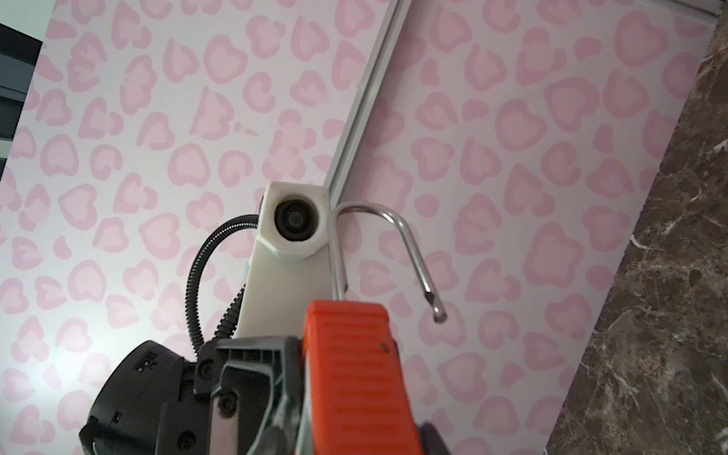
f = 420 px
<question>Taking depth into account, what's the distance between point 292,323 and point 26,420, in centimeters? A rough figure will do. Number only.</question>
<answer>78</answer>
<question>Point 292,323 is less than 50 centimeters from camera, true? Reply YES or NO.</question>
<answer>YES.</answer>
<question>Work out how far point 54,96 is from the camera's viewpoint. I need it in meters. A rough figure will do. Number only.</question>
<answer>0.68</answer>
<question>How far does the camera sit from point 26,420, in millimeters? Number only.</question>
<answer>703</answer>
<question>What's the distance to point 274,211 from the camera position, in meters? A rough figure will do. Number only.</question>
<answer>0.21</answer>
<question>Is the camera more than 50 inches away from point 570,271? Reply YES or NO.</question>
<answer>NO.</answer>
